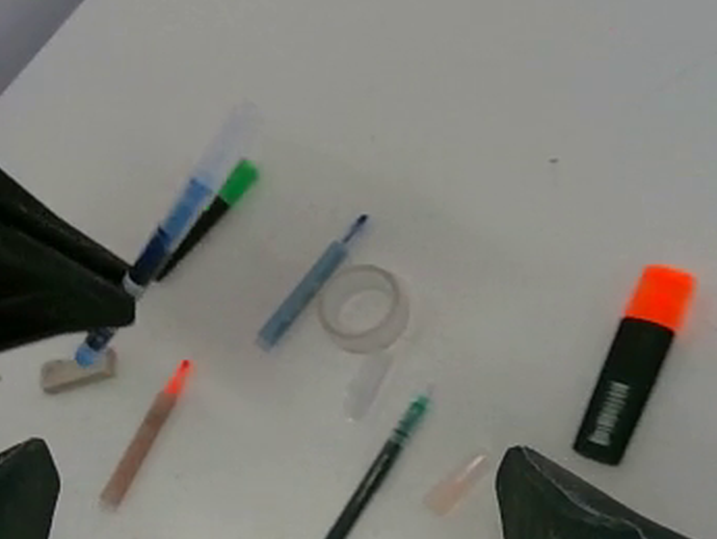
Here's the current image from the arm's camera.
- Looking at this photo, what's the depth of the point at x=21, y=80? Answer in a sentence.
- The camera is separated from the point at x=21, y=80 by 0.757 m.
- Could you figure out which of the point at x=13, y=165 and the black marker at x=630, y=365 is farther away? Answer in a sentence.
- Comparing the point at x=13, y=165 with the black marker at x=630, y=365, the object at greater depth is the point at x=13, y=165.
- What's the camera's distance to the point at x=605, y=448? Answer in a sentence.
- The point at x=605, y=448 has a depth from the camera of 0.393 m.
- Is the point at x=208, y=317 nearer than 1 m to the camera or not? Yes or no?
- Yes
